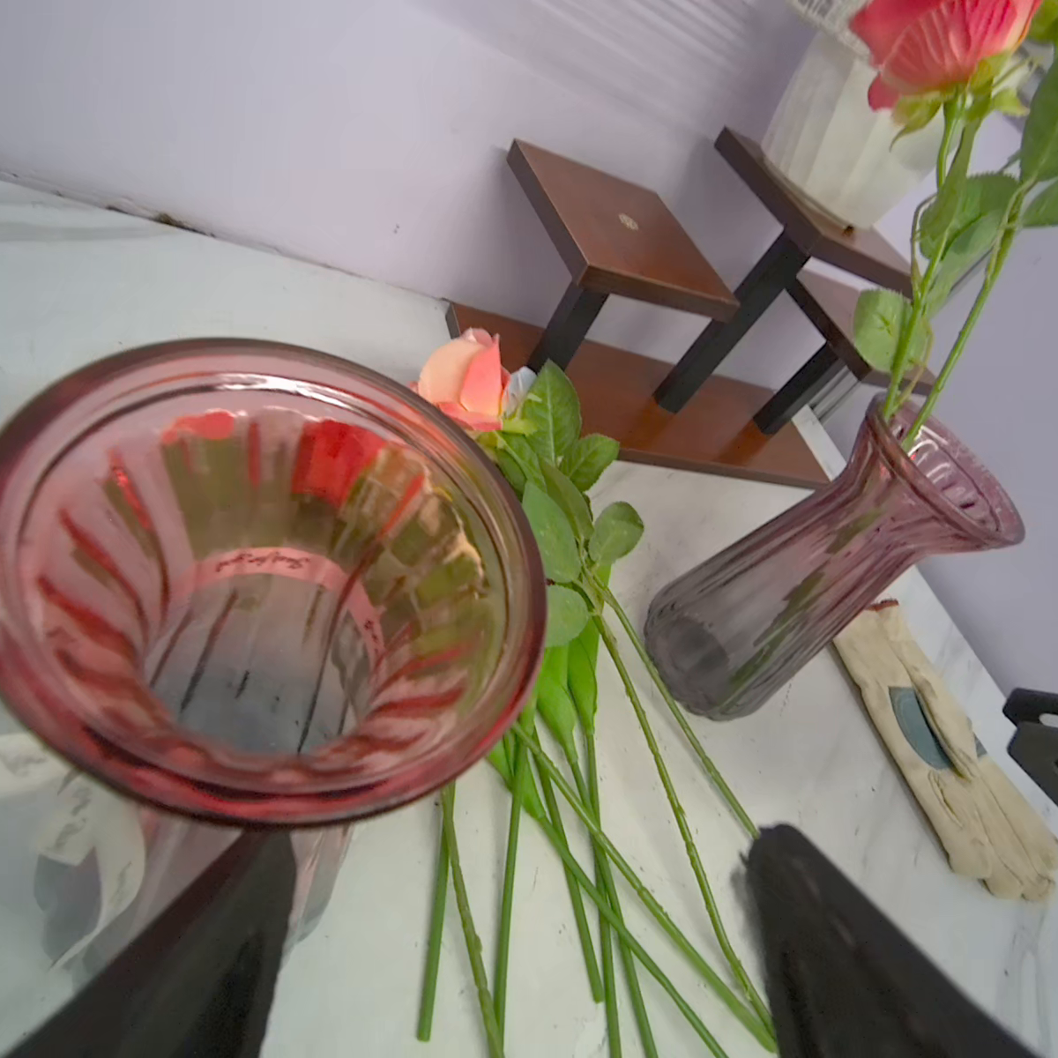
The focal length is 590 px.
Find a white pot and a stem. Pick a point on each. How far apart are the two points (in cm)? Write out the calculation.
White pot: pixel (829, 141), depth ≈ 41.9 cm
Stem: pixel (664, 777), depth ≈ 37.7 cm
Gap in the image plane ≈ 42.2 cm
Depth gap = 41.9 - 37.7 = 4.2 cm
Total distance = √(gap in the image plane² + depth gap²) = √(42.2² + 4.2²) = 42.4 cm
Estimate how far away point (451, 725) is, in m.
0.114
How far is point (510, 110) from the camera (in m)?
0.465
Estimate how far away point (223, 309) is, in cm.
44.2
